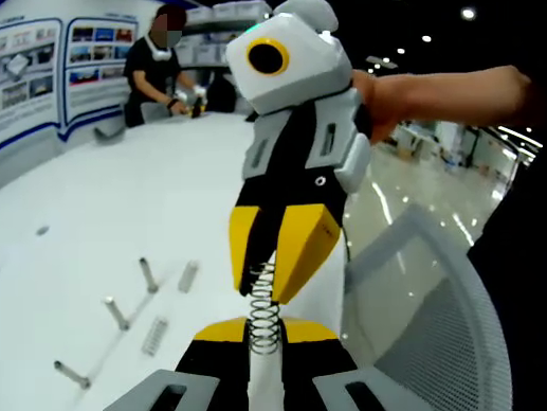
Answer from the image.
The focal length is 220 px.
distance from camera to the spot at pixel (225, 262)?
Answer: Around 338 millimetres.
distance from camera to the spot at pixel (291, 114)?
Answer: Around 148 millimetres.
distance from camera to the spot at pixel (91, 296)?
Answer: Around 221 millimetres.
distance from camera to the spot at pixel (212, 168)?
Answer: Around 654 millimetres.
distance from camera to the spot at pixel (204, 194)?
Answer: Around 512 millimetres.
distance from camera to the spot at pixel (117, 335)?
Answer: Around 190 millimetres.
